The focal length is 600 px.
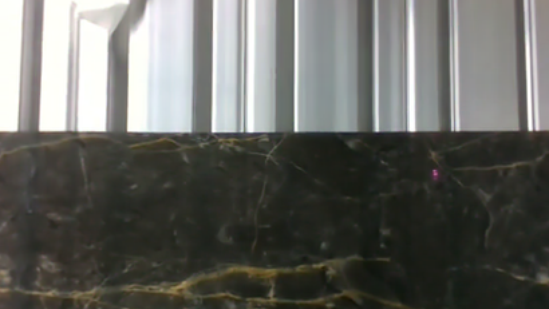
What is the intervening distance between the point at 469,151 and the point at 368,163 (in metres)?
0.05

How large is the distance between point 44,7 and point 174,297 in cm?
14.9

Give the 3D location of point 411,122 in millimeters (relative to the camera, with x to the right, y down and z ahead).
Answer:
(67, -16, 295)

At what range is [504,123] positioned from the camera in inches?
11.72

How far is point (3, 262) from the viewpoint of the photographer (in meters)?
0.27

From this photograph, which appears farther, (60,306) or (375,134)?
(375,134)

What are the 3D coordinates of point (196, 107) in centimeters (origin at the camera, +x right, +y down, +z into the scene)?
(-3.7, -2.2, 28.8)

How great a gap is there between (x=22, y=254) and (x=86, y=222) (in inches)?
1.23

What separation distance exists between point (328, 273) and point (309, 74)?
0.10 m

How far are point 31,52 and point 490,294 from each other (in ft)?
0.80

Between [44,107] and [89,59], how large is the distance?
0.100 ft

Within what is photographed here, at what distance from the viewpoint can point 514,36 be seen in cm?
30.4

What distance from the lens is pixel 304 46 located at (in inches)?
11.65

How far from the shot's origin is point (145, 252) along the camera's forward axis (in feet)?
0.90

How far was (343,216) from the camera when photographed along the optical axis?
0.932 feet

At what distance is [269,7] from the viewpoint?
0.30 meters

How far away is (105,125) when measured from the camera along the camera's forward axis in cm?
28.4

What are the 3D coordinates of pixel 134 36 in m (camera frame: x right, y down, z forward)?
(-0.067, -0.056, 0.290)

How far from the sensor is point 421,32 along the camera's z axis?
301mm

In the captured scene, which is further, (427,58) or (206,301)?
(427,58)

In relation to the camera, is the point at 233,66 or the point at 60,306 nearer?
the point at 60,306
